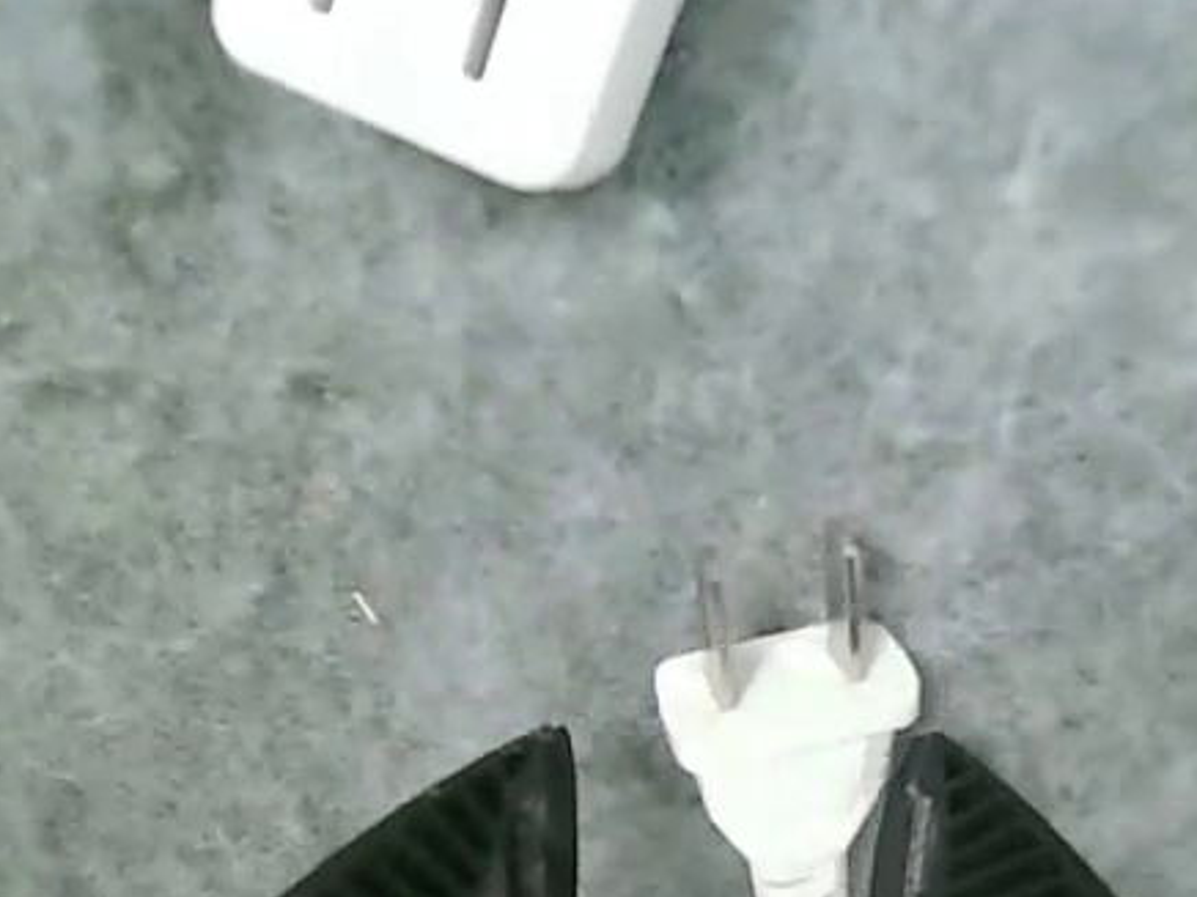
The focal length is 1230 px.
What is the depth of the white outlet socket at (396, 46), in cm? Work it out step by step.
Actual span ~ 3.4 cm
Edge pixels: (221, 46), (665, 46)
Apparent span = 665 - 221 = 444 px
Depth = focal length * actual span / apparent span = 1230 * 3.4 / 444 = 9.4 cm
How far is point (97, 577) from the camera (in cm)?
14.0
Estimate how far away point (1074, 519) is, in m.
0.122
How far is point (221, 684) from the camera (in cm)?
14.4
